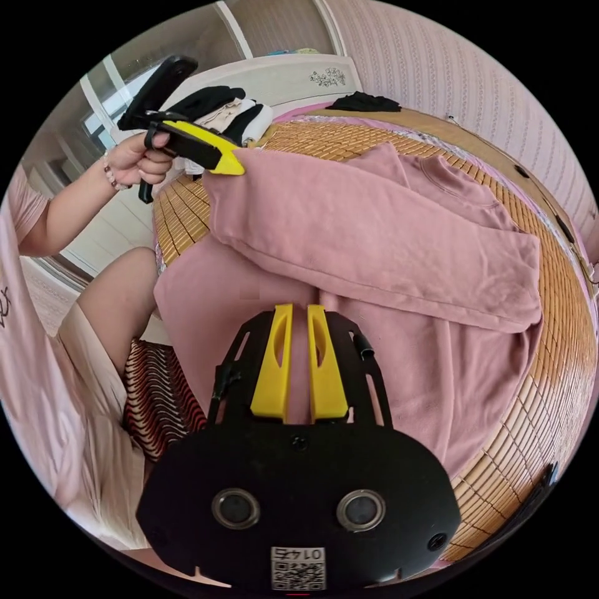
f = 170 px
Along the viewing direction, how far away is the spot at <302, 345>? (Unit: centimeters) Format: JSON Answer: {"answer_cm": 17.9}
Distance of the spot at <425, 179> from camera < 17cm? Format: JSON Answer: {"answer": false}
Camera distance of the spot at <418, 423>? (Unit: centimeters) Format: JSON Answer: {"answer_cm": 12.2}
Please give distance of the spot at <419, 189> from the spot at <425, 179>. (Unit: centimeters) Format: JSON Answer: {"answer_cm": 5.5}
So how far is the spot at <302, 345> from the spot at <418, 423>? (Unit: centimeters) Format: JSON Answer: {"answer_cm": 14.3}
Give the depth of the spot at <360, 166> relative to the camera. (Unit: centimeters) Format: JSON Answer: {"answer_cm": 26.3}
Give the range difference of the spot at <198, 308> relative to the spot at <393, 379>. (Unit: centimeters) Format: JSON Answer: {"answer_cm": 8.5}
